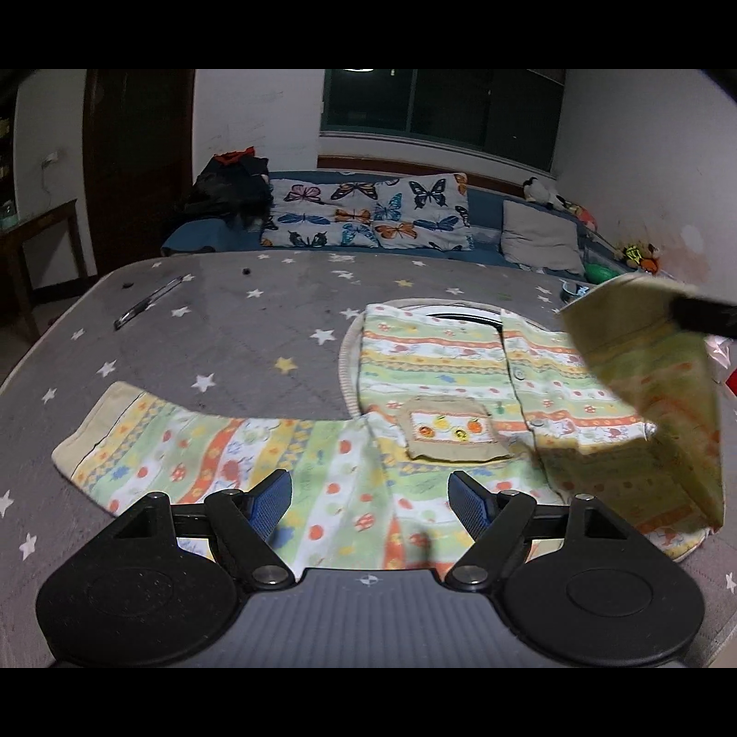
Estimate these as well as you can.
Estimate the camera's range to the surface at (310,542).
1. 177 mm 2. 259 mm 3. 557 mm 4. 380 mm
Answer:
1. 177 mm
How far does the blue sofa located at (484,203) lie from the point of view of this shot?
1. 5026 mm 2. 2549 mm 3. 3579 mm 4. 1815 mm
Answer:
4. 1815 mm
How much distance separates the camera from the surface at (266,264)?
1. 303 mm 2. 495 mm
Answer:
2. 495 mm
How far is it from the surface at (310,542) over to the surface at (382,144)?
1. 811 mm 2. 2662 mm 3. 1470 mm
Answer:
2. 2662 mm
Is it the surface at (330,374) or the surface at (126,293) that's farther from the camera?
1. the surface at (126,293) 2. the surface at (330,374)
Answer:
1. the surface at (126,293)
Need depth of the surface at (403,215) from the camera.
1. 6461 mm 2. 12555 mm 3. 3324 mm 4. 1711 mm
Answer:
4. 1711 mm
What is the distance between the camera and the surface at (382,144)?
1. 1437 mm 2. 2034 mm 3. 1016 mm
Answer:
2. 2034 mm
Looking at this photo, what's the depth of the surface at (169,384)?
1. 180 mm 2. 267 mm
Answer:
2. 267 mm
